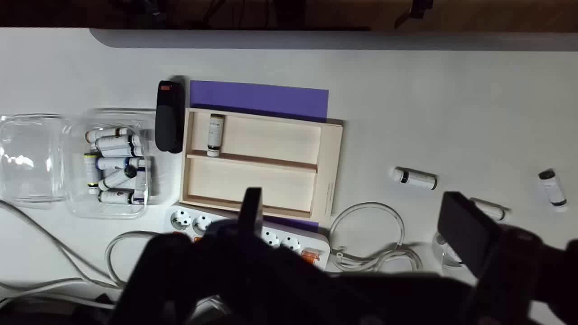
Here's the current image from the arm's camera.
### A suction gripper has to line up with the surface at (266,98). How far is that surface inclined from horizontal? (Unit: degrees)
0

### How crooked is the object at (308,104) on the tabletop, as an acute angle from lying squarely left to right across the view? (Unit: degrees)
5

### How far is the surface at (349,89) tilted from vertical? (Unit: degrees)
90

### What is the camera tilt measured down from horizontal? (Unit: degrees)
81

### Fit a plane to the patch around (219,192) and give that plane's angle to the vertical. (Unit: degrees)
89

